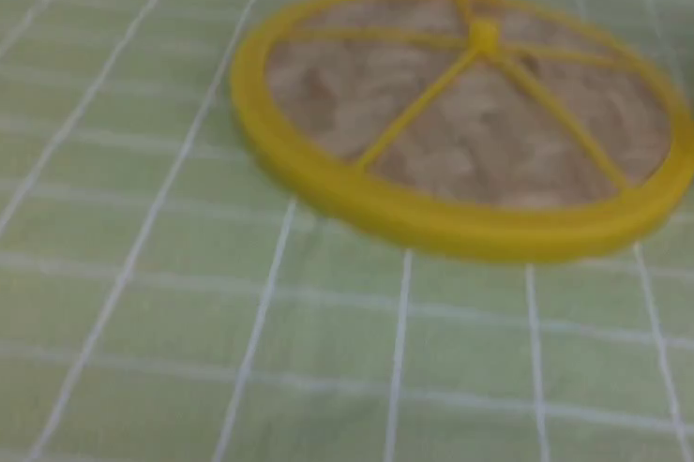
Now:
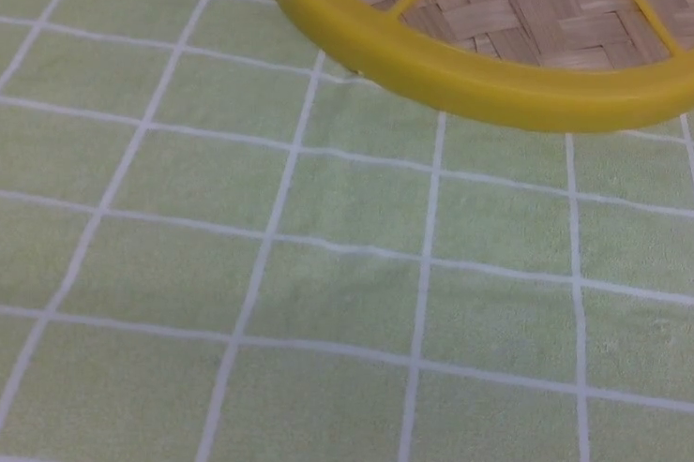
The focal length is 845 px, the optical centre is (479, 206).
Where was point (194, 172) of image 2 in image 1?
[171, 318]
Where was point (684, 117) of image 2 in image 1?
[637, 245]
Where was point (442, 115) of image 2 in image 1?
[408, 253]
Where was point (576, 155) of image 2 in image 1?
[536, 285]
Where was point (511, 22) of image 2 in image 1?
[469, 168]
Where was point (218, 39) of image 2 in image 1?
[196, 193]
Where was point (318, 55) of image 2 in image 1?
[289, 204]
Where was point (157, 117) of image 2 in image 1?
[136, 267]
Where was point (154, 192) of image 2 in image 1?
[132, 339]
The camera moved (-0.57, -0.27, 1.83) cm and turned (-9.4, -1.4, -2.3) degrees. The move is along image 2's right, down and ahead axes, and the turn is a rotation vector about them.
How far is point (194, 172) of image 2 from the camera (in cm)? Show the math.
Match in image 1: (171, 318)
Lens distortion: small
With the camera's turn undone = (171, 318) rotated by (9.4, 1.4, 2.3) degrees = (195, 167)
Shift in y = 167 - 172 = -5 px, too small to triangulate
Depth by eye ~ 26.6 cm
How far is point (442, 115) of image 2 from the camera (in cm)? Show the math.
Match in image 1: (408, 253)
Lens distortion: small
With the camera's turn undone = (408, 253) rotated by (9.4, 1.4, 2.3) degrees = (429, 112)
Shift in x = 429 - 442 = -13 px
Pixels from centre = 429 - 479 = -50 px
Depth = (focal length * move right - pixels from centre * move ahead) / shift = (845 * (-0.57) - (-50) * 1.83) / (-13) = (-481.65 - (-91.5)) / (-13) = -390.15 / (-13) = 30.0 cm
